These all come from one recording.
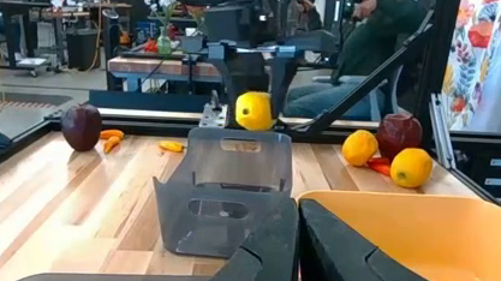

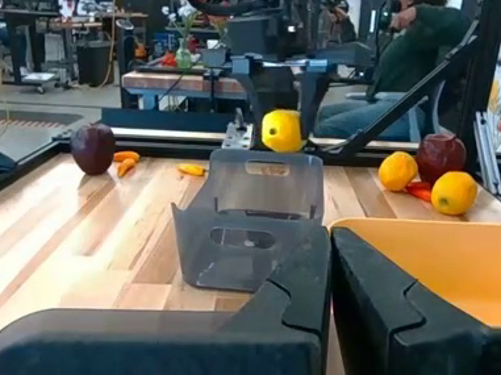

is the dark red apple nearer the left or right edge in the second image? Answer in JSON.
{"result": "right"}

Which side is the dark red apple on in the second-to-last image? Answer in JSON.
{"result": "right"}

